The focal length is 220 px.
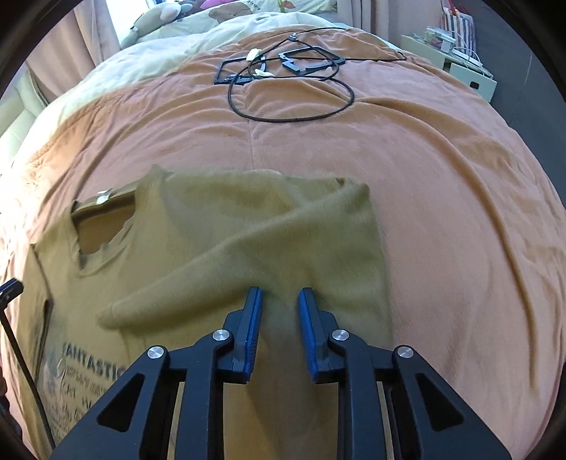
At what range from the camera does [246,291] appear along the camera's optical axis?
11.9cm

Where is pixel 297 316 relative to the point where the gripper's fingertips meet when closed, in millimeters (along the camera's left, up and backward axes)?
(-8, -5, 18)

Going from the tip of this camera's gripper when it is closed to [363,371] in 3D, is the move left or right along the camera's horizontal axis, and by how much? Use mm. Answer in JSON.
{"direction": "right", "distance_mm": 25}

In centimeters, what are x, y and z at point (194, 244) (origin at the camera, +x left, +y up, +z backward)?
(5.7, -0.5, -14.1)

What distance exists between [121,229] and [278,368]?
0.179m

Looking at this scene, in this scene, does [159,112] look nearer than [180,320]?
No

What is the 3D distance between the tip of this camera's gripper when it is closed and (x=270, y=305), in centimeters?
1.6

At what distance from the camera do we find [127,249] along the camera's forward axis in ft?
0.511

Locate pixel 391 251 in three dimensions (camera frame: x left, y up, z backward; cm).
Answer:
(-7.4, -1.0, -13.5)

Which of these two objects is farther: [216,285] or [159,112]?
[159,112]

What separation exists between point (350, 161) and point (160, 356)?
0.591 ft

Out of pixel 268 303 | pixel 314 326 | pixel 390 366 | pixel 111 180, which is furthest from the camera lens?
pixel 111 180

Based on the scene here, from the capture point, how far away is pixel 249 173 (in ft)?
0.523

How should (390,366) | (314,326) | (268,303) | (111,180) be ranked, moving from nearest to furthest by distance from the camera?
(390,366) → (314,326) → (268,303) → (111,180)

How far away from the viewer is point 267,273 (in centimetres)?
12.1

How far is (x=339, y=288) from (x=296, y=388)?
59mm

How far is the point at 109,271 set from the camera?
0.150 metres

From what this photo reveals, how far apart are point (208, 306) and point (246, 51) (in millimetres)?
434

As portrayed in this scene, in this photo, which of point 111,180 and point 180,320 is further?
point 111,180

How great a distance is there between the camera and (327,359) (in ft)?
0.223

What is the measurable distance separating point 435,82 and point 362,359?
15.70 inches

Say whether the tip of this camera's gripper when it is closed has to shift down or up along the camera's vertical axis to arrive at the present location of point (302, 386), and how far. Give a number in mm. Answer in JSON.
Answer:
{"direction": "down", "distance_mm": 42}

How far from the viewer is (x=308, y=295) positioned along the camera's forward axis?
0.346 ft

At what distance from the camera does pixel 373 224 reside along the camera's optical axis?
0.131 meters

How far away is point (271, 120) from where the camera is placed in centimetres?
20.6

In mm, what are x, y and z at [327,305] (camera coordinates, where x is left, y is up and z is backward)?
(-25, -36, -111)

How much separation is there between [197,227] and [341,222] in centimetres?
9.5
